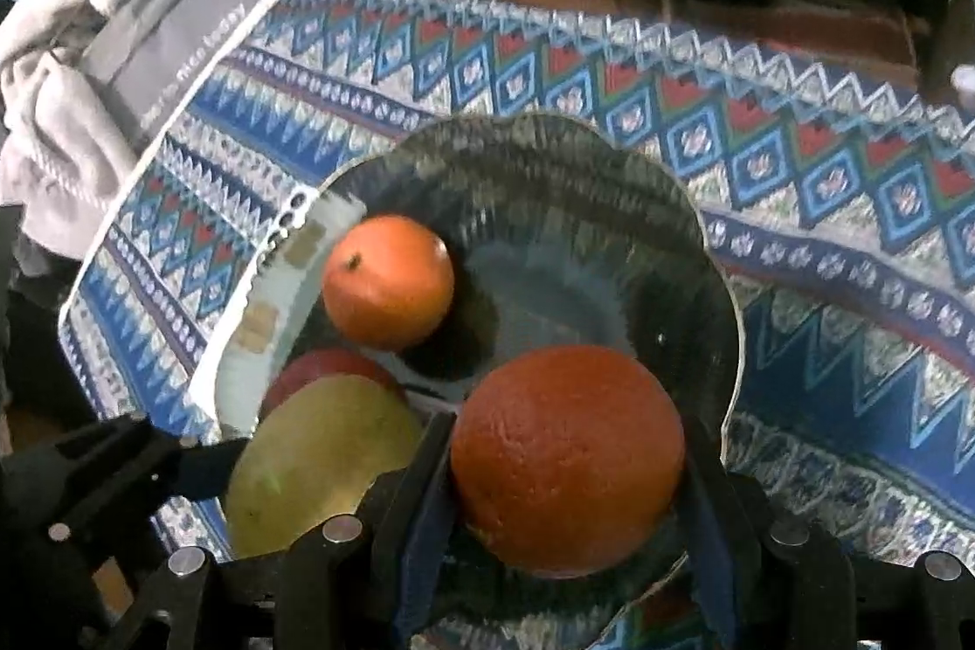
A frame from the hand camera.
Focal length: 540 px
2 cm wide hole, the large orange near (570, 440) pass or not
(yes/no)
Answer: no
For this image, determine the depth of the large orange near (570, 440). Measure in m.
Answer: 0.089
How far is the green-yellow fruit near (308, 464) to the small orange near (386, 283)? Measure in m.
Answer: 0.112
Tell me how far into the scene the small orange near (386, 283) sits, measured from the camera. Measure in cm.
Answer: 22.2
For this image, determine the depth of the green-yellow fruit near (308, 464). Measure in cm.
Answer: 12.2
